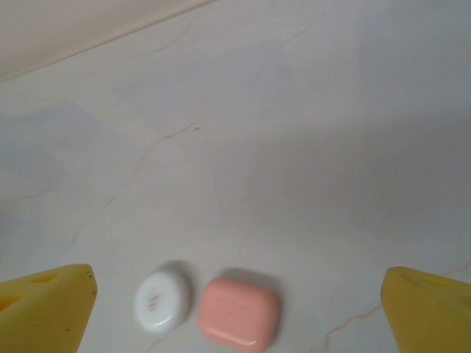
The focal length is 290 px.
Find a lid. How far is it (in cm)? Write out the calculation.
Pixel: (163, 296)
Edge pixels: (162, 271), (162, 333)
Size in the image = 333 - 271 = 62 px
Actual size: about 4.8 cm
Distance from the camera = focal length * actual size / size in the image = 290 * 4.8 / 62 = 22.5 cm
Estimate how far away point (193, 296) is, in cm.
24.2
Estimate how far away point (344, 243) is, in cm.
21.2
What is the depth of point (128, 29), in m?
0.503
